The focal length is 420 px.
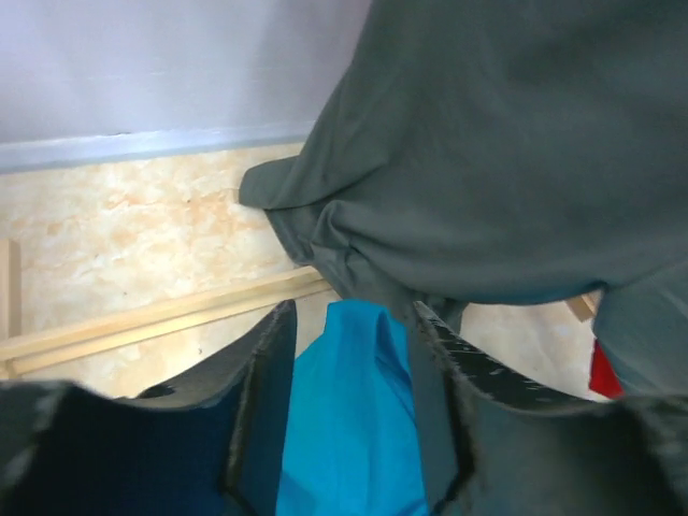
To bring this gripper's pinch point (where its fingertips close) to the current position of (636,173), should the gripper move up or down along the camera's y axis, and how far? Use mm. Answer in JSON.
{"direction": "up", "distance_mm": 64}

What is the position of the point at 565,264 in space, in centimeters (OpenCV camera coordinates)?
(12.6, 0.4, 24.3)

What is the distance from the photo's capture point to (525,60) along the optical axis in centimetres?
29.2

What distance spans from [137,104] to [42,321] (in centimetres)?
27.7

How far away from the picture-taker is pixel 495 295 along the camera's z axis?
0.31 meters

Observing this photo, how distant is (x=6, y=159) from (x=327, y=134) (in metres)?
0.39

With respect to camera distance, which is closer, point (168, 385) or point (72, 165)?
point (168, 385)

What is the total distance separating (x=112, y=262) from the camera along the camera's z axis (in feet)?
1.48

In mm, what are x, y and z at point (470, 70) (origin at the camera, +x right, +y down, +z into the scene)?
(102, -158, 351)

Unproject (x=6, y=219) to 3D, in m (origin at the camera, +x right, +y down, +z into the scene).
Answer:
(-0.378, -0.043, 0.458)

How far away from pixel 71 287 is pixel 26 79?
0.23m

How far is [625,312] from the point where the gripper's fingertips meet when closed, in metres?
0.14

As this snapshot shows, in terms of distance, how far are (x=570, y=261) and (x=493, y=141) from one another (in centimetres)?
12.8

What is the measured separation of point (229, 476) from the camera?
72mm

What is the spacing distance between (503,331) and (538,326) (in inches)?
1.83

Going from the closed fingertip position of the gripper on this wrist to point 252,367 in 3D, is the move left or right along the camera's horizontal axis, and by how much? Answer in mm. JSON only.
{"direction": "left", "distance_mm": 22}

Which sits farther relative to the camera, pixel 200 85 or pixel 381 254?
pixel 200 85

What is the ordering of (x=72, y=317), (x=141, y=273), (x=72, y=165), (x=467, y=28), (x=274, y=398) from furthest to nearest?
(x=72, y=165), (x=141, y=273), (x=72, y=317), (x=467, y=28), (x=274, y=398)

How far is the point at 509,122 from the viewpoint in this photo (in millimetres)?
309

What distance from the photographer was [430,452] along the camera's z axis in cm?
10.5

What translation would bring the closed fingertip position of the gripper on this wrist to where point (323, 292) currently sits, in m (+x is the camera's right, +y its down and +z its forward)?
(-0.030, 0.019, 0.320)

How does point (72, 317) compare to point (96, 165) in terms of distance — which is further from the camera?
point (96, 165)

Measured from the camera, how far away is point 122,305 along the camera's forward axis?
42.7 cm

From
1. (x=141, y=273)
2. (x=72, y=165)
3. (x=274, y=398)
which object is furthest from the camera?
(x=72, y=165)

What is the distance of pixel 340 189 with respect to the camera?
0.53 metres

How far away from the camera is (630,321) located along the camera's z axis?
0.651 ft

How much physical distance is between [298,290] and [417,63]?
26.3 cm
